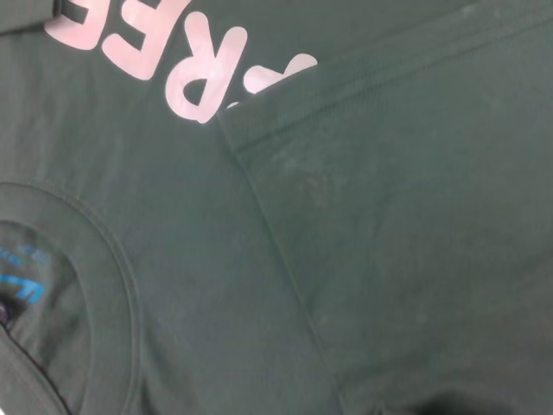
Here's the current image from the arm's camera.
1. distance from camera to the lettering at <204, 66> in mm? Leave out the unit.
270
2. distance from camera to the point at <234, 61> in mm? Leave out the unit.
266
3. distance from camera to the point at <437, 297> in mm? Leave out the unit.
227
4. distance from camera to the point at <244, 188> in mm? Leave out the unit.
255
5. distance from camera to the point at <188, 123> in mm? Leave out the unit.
267
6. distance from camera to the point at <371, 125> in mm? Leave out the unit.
246
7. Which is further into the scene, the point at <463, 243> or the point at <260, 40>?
point at <260, 40>
